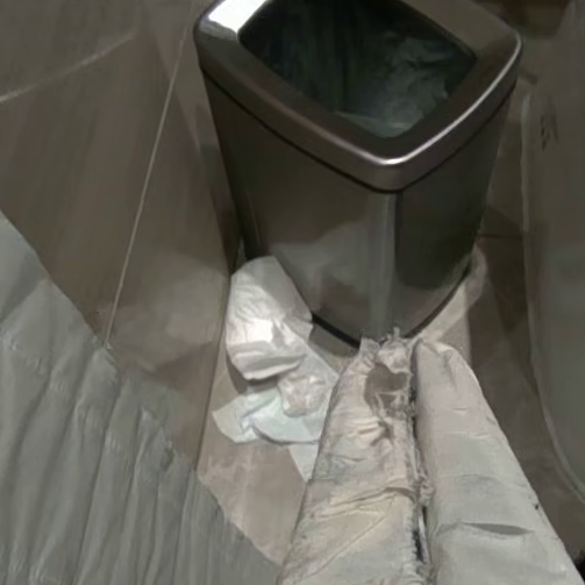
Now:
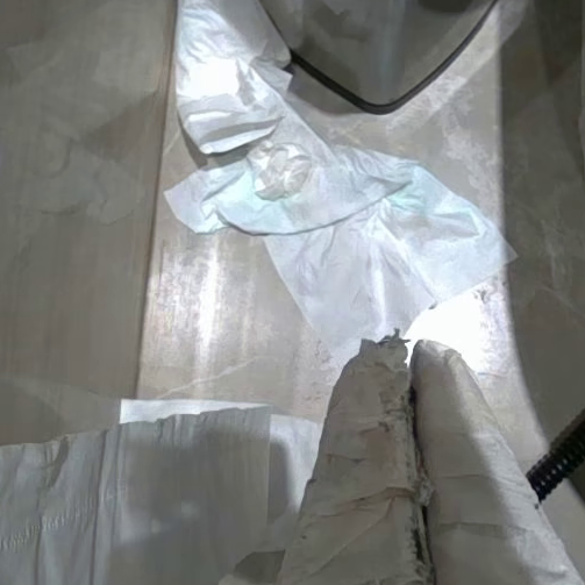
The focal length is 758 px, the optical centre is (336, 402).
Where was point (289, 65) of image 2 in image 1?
[310, 321]
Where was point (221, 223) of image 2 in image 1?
[256, 435]
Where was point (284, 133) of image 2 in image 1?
[306, 366]
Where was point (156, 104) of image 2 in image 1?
[211, 350]
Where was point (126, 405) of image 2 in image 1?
hidden
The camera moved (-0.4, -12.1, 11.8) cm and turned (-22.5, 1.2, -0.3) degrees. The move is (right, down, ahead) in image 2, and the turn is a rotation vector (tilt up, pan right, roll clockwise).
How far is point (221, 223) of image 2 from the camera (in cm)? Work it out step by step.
Match in image 1: (256, 435)
Lens distortion: small
Without the rotation = (256, 435) rotated by (22.5, -1.2, 0.3) degrees = (235, 125)
Shift in y = 125 - 223 = -98 px
Pixels from centre = 125 - 402 = -277 px
Depth = (focal length * move down - pixels from centre * move ahead) / shift = (758 * (-12.1) - (-277) * 11.8) / (-98) = (-9171.8 - (-3268.6)) / (-98) = -5903.2 / (-98) = 60.2 cm
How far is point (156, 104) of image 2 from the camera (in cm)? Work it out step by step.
Match in image 1: (211, 350)
Lens distortion: small
Without the rotation = (211, 350) rotated by (22.5, -1.2, 0.3) degrees = (180, 24)
Shift in y = 24 - 104 = -80 px
Pixels from centre = 24 - 402 = -378 px
Depth = (focal length * move down - pixels from centre * move ahead) / shift = (758 * (-12.1) - (-378) * 11.8) / (-80) = (-9171.8 - (-4460.4)) / (-80) = -4711.4 / (-80) = 58.9 cm
